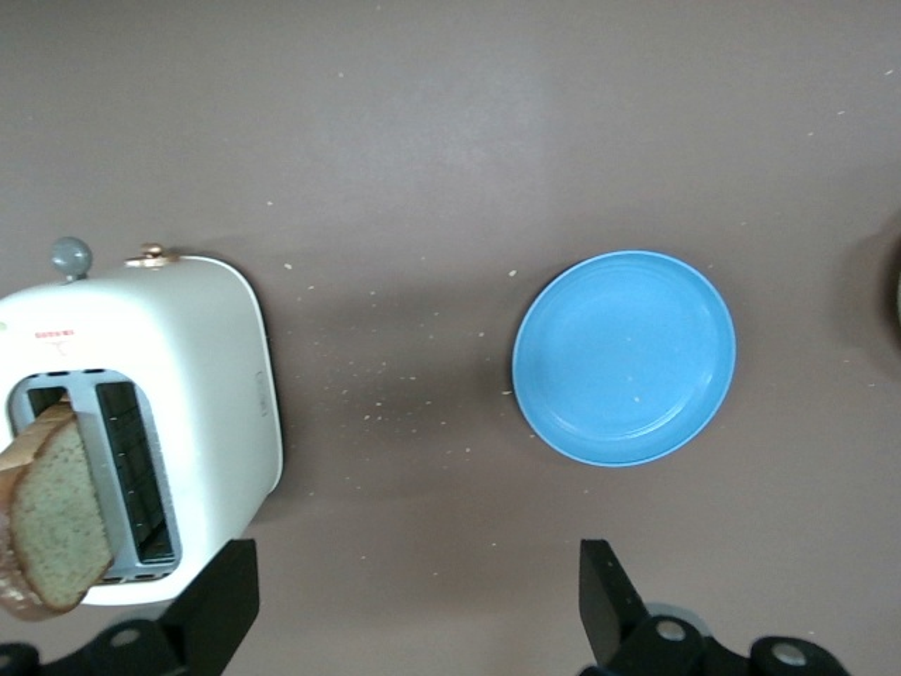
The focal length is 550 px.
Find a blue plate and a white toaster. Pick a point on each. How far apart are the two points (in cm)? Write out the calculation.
Blue plate: pixel (622, 358), depth ≈ 49.9 cm
White toaster: pixel (206, 380), depth ≈ 37.3 cm
Offset across the image ≈ 32.5 cm
Depth offset = 49.9 − 37.3 = 12.6 cm
Distance = √(offset across the image² + depth offset²) = √(32.5² + 12.6²) = 34.9 cm
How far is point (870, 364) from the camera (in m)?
0.512
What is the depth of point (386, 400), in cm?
51.2
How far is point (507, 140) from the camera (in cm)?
45.8
